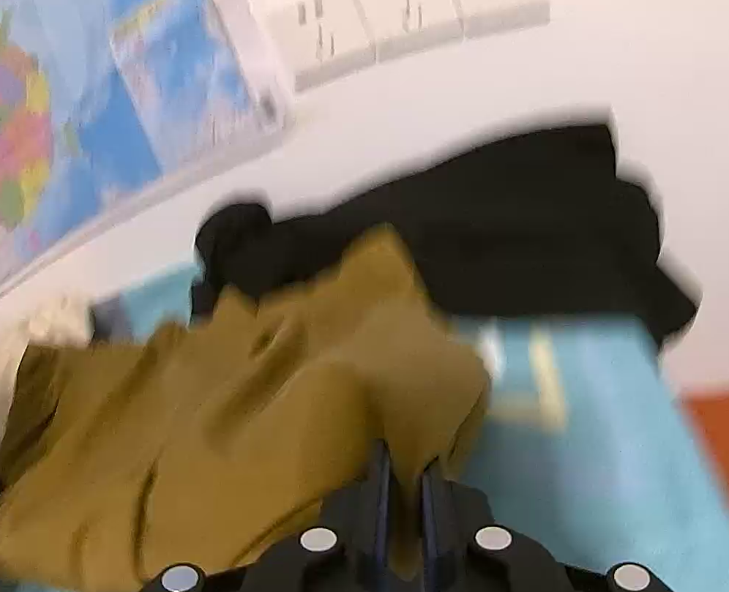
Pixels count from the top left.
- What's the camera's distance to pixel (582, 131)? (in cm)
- approx. 36.6 cm
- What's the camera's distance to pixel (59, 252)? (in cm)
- approx. 55.7 cm
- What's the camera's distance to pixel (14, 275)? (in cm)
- approx. 59.9 cm
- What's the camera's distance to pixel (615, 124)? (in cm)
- approx. 37.7 cm
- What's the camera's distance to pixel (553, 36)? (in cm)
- approx. 35.6 cm
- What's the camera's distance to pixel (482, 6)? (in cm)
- approx. 35.7 cm
